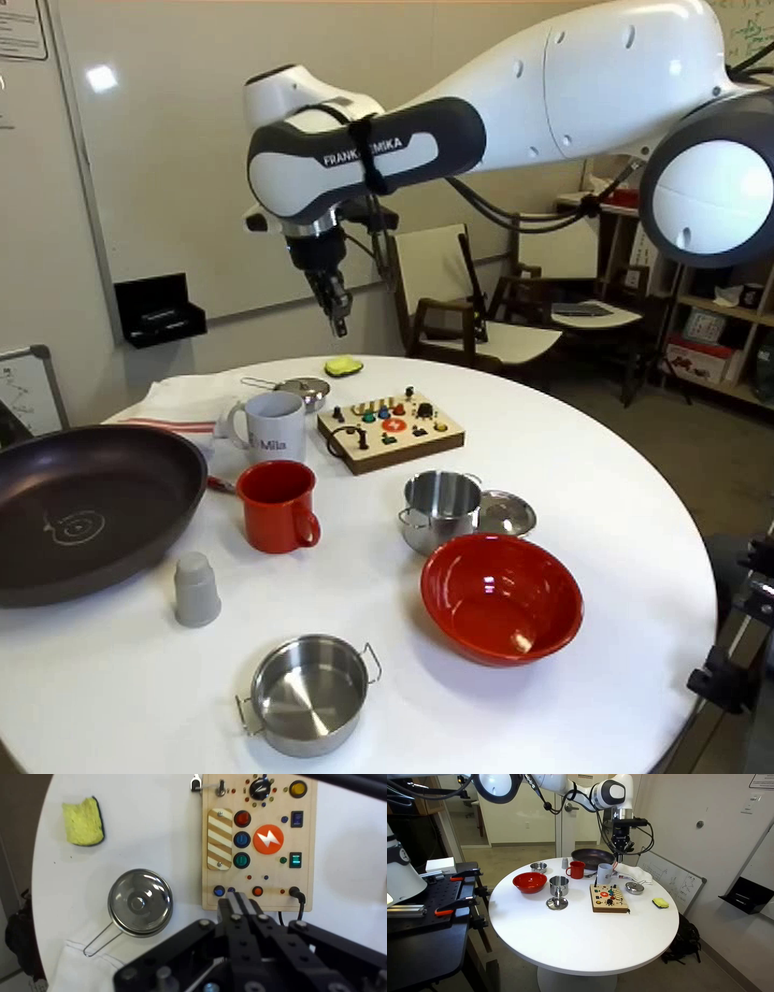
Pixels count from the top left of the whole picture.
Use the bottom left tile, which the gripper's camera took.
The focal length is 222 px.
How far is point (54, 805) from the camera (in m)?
0.36
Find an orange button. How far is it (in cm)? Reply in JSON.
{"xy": [257, 891], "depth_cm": 30.5}
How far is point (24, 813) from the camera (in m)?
1.24
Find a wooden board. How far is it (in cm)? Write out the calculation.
Pixel: (255, 860)
Opposite edges: (201, 841), (314, 843)
Apparent size = √((314 - 201)² + (843 - 841)²) = 113 px
Actual size ≈ 14.9 cm
Distance from the camera = focal length × actual size / apparent size = 222 × 14.9 / 113 = 29.3 cm
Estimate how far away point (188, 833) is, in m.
0.34
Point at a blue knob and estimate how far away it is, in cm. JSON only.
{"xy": [219, 891], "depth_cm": 29.6}
